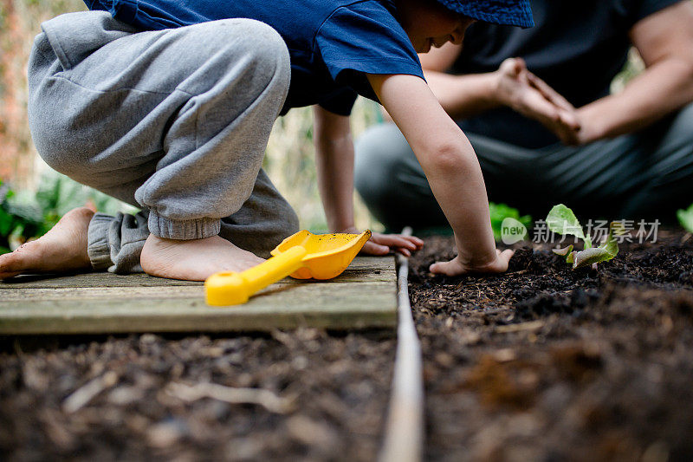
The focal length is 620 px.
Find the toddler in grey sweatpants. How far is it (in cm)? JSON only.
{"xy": [164, 128], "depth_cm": 73.8}
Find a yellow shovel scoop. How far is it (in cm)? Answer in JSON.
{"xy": [288, 263], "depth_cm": 65.2}
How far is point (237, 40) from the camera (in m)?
0.702
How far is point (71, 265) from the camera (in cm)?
83.0
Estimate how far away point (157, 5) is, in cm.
77.9
